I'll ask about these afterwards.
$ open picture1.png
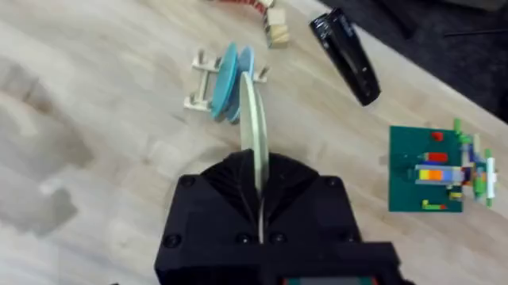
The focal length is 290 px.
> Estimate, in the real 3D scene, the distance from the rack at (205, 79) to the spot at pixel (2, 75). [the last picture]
295 millimeters
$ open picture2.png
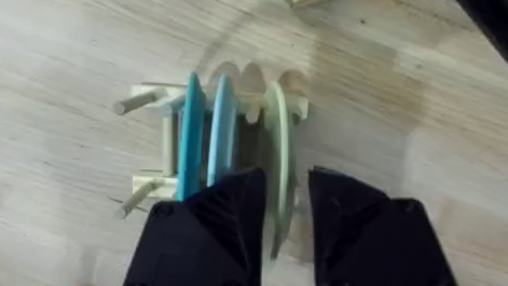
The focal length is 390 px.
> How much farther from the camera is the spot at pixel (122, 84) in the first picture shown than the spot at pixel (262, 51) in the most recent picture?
170 millimeters
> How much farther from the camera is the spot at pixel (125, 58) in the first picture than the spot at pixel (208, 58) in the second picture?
170 millimeters
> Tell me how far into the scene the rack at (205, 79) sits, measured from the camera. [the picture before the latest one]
483 millimeters
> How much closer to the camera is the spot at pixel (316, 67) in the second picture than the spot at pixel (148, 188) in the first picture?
167 millimeters
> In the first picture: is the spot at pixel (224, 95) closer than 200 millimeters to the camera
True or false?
false
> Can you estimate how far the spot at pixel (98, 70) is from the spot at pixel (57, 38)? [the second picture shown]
35 millimeters
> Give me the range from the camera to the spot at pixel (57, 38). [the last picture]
300 millimeters
